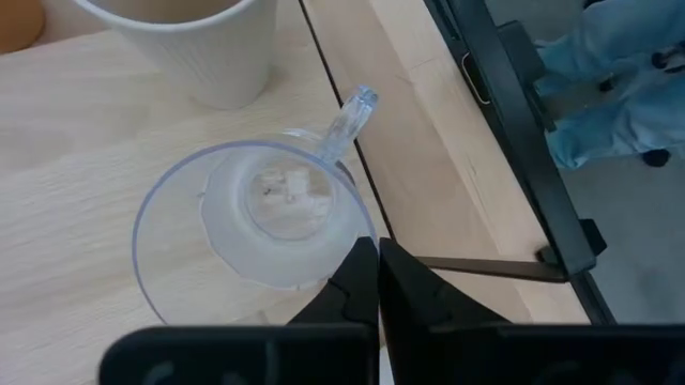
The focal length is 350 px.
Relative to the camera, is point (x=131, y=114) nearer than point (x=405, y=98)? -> Yes
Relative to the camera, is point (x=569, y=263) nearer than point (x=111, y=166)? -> Yes
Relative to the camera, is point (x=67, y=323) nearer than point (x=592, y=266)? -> No
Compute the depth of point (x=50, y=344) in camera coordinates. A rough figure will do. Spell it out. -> Seven inches
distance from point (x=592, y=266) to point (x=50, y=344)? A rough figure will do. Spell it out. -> Ten inches
